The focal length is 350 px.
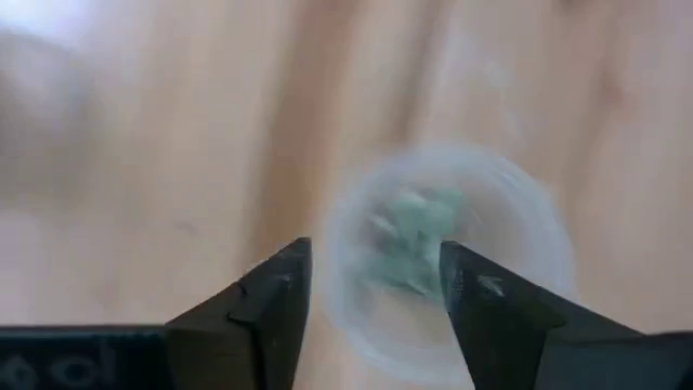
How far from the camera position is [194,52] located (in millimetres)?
210

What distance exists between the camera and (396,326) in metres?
0.21

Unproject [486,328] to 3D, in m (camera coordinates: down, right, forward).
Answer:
(0.030, 0.032, 0.081)

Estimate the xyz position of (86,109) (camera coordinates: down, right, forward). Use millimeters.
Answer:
(-55, -163, 215)

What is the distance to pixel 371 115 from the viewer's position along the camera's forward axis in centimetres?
20.5

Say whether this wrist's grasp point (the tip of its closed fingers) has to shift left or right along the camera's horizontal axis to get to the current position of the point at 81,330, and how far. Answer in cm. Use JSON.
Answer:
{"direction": "left", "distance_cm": 3.8}

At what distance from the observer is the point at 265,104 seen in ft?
0.69

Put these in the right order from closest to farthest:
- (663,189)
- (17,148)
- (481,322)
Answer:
(481,322) → (663,189) → (17,148)

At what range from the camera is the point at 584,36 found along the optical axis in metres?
0.20

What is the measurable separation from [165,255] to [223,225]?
4.2 cm

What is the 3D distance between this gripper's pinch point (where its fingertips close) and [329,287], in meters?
0.11

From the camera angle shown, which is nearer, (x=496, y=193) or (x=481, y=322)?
(x=481, y=322)

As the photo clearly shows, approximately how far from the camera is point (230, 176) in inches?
8.35

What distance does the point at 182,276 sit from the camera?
0.711 ft

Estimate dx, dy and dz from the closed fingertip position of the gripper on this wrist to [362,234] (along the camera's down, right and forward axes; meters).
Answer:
(0.002, -0.003, 0.099)

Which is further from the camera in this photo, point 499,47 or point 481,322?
point 499,47

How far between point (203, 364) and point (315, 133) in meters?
0.17

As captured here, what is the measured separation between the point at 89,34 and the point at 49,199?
0.349 ft

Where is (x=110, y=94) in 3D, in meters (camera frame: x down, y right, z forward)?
(-0.064, -0.147, 0.214)

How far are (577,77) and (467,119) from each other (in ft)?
0.22

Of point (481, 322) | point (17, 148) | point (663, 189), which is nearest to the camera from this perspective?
point (481, 322)

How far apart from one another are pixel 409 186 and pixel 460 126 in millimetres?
46

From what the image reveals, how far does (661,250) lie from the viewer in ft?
0.66

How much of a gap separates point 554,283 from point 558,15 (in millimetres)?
154

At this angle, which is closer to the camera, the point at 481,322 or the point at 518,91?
the point at 481,322

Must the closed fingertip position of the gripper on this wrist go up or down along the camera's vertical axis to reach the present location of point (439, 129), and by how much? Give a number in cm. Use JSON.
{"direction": "up", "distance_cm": 5.9}

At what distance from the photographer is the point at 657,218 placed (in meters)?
0.20
